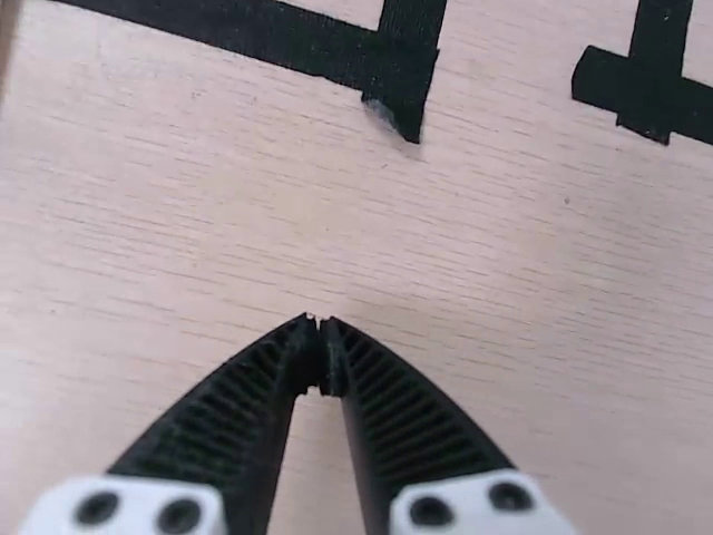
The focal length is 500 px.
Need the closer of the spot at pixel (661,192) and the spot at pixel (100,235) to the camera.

The spot at pixel (100,235)

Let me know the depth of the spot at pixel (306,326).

Roughly 12.3 centimetres

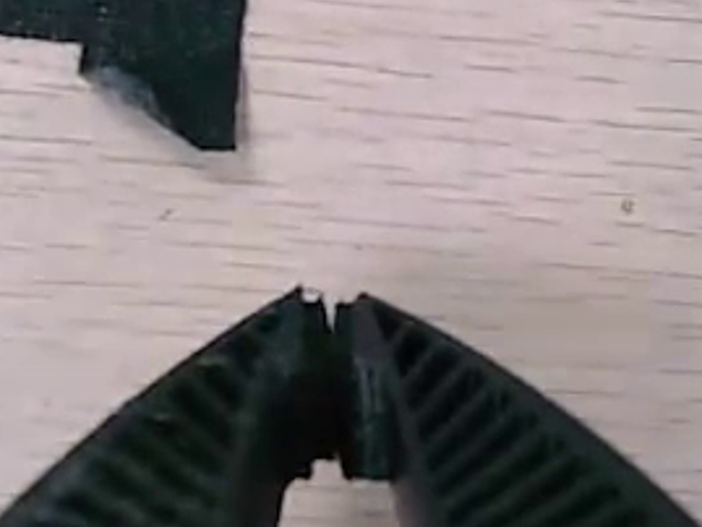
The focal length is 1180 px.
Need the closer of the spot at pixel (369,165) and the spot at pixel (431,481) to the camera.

The spot at pixel (431,481)

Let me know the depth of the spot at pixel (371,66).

Roughly 14.7 centimetres

